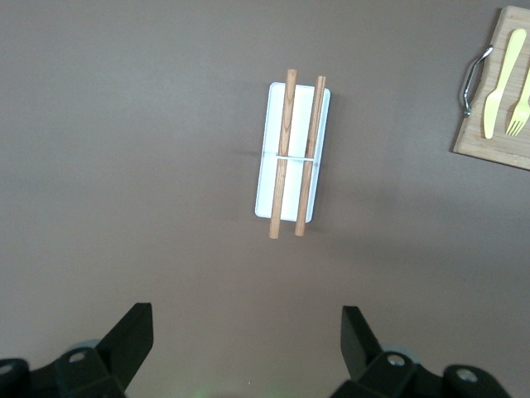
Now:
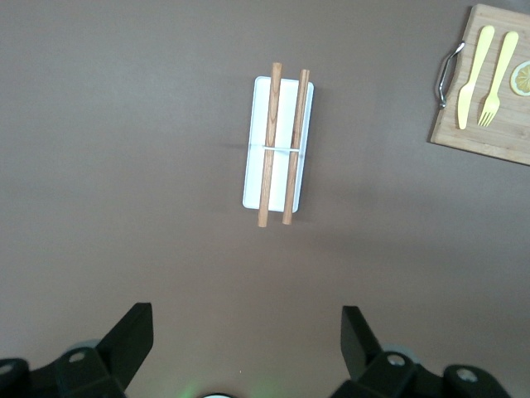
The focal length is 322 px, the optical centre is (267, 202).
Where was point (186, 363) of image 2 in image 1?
[194, 372]
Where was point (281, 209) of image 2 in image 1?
[294, 219]
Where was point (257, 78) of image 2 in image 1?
[272, 84]
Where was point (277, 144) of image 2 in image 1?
[291, 153]
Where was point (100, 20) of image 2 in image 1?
[116, 26]
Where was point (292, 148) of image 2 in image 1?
[306, 157]
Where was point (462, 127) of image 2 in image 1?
[488, 136]
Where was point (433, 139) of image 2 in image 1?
[456, 149]
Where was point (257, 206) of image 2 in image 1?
[269, 215]
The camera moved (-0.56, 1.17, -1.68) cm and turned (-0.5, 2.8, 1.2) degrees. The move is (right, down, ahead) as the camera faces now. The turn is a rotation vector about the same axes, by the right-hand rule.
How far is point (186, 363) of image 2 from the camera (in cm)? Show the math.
Same point in image 1: (194, 372)
Lens distortion: small
Corrected for the turn = (194, 372) rotated by (0.5, -2.8, -1.2) degrees = (181, 372)
Disparity in y = 372 - 363 = 9 px, too small to triangulate
Estimated depth ~ 68.4 cm
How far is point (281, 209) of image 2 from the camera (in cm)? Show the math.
Same point in image 1: (294, 219)
Lens distortion: small
Corrected for the turn = (294, 219) rotated by (0.5, -2.8, -1.2) degrees = (279, 216)
Disparity in y = 216 - 209 = 7 px, too small to triangulate
Estimated depth ~ 59.2 cm
